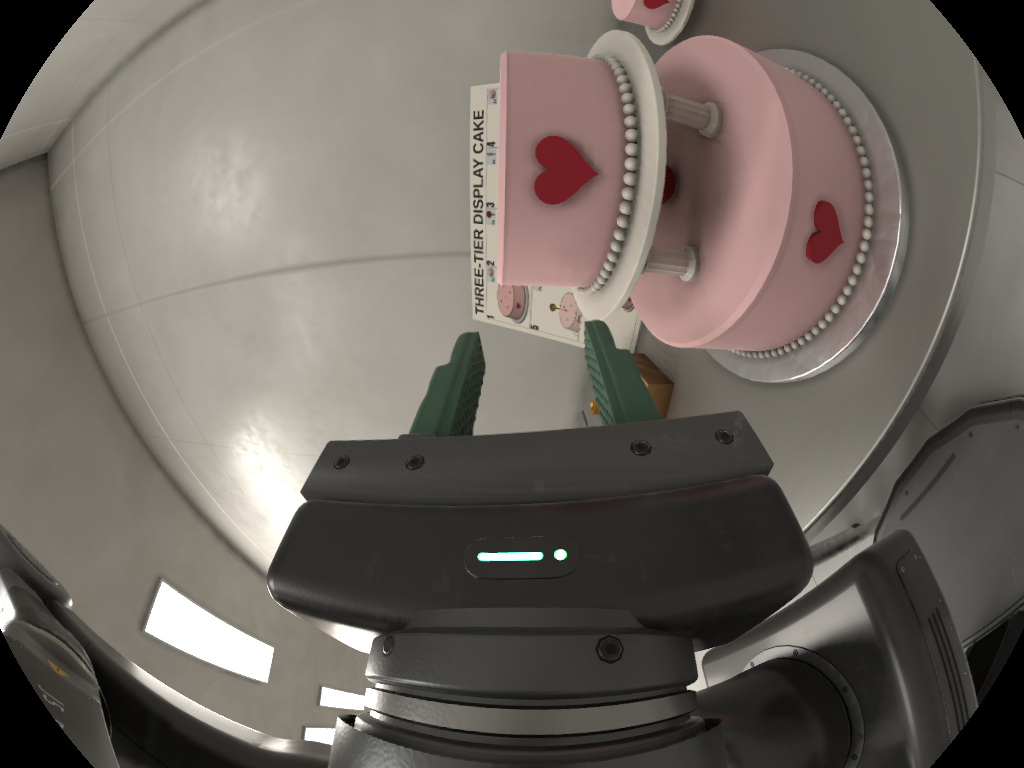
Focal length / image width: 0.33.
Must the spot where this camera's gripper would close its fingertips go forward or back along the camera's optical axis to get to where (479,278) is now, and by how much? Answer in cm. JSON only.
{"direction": "forward", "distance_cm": 41.7}

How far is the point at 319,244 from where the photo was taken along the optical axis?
0.594 metres

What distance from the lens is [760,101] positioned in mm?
96

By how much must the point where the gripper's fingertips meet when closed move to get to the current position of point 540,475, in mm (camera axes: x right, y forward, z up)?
(-4, -95, -38)

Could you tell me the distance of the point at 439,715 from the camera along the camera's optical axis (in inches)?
1.07

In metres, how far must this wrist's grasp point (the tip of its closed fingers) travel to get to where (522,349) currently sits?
0.611

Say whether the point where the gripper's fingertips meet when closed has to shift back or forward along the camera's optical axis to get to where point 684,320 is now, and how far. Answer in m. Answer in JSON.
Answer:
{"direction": "forward", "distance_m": 0.052}

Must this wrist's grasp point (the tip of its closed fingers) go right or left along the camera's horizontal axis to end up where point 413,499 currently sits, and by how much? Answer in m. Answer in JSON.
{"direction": "left", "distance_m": 0.031}

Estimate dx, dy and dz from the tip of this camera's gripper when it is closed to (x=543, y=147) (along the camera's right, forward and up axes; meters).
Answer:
(0.004, -0.035, 0.087)

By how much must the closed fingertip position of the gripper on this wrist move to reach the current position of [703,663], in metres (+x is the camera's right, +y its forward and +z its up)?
(0.198, 0.079, -0.323)

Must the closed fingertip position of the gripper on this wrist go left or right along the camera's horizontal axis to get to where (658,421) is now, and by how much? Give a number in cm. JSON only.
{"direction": "right", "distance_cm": 2.4}

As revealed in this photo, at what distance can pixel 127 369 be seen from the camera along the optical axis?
710 millimetres

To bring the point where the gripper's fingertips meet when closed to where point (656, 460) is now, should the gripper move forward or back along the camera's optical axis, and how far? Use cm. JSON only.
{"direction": "back", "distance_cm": 9.7}

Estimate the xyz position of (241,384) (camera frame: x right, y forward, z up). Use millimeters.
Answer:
(-796, 787, -1)

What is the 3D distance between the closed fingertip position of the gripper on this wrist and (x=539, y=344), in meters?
0.608

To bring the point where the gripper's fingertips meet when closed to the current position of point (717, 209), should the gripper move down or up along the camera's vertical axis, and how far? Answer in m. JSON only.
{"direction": "up", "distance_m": 0.084}

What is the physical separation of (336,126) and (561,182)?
0.616 meters

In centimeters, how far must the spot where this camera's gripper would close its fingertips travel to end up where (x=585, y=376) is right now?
68.1

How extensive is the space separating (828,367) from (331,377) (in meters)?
0.923

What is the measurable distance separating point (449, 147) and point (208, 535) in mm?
2274
